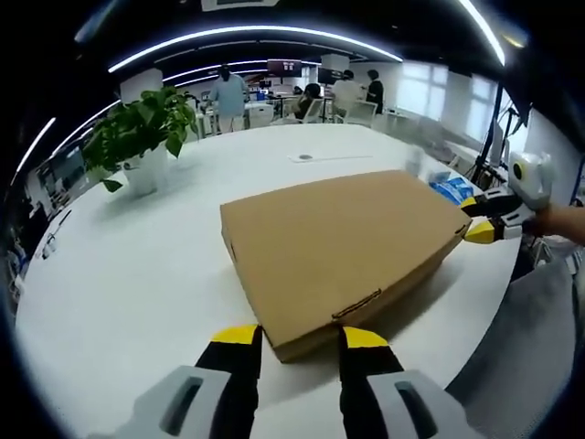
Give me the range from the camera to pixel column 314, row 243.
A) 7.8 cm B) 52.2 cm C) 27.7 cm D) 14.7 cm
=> D
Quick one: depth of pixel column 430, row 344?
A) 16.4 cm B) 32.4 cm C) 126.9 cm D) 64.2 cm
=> A
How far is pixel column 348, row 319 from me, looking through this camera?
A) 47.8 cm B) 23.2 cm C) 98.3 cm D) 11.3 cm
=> D
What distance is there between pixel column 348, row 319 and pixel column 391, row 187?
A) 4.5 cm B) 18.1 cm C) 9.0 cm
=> B
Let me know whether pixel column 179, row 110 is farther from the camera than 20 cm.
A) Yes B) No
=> A
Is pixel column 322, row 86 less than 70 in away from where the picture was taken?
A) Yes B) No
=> B
